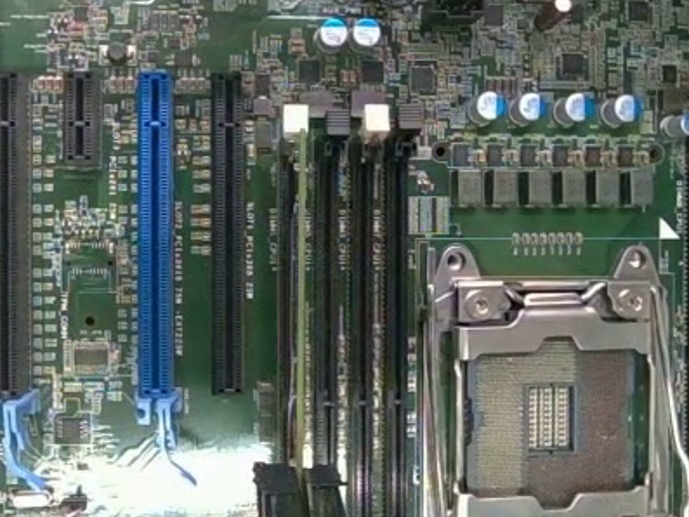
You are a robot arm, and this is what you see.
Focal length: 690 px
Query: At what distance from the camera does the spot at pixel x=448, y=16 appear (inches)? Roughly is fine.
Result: 8 in.
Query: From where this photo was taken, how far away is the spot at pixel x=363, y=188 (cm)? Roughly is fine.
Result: 20 cm.
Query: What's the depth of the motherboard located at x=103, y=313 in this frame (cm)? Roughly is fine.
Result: 19 cm.
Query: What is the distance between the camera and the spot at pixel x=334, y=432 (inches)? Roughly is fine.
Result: 8 in.
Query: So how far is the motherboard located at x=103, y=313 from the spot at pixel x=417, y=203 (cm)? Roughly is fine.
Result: 10 cm.
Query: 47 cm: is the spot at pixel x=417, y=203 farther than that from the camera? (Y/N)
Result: N.
